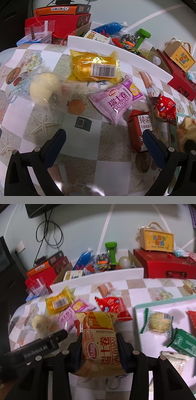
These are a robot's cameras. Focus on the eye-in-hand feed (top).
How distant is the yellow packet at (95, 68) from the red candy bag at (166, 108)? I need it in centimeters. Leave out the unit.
16

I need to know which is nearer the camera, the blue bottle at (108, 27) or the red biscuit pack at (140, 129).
red biscuit pack

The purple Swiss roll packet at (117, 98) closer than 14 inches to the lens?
Yes.

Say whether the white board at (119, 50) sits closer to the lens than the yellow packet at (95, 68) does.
No.

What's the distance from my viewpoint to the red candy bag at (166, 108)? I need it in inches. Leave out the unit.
6

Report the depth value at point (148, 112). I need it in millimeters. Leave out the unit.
165

